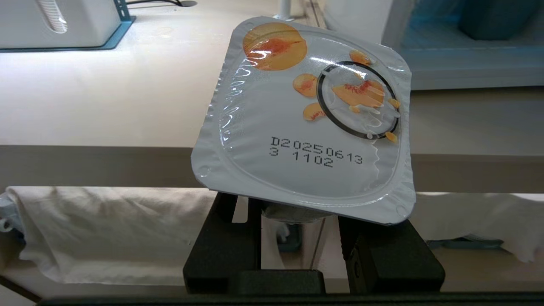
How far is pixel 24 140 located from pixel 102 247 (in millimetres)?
473

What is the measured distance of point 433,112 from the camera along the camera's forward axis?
440 mm

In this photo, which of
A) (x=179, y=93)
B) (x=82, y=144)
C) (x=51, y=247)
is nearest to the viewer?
(x=82, y=144)

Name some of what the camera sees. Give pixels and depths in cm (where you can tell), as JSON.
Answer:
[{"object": "worktop", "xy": [106, 98], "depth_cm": 45.5}, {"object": "cup", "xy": [306, 115]}]

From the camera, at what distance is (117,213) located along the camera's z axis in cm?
70.4

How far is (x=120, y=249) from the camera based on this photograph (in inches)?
29.39

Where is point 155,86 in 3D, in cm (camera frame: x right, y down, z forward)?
(-20.2, -11.8, 48.0)

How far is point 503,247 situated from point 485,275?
0.093m

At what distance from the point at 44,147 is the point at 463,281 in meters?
0.983

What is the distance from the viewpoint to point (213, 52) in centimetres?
57.4

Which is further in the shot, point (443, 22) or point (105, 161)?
point (443, 22)

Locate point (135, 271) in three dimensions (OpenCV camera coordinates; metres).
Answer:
(-0.367, 0.314, 0.741)

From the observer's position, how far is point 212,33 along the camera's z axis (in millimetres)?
647

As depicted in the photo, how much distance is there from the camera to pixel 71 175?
16.48 inches

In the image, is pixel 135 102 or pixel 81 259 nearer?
pixel 135 102

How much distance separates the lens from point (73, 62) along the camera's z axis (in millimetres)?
540

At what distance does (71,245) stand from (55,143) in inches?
20.00

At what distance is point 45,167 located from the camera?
407 millimetres
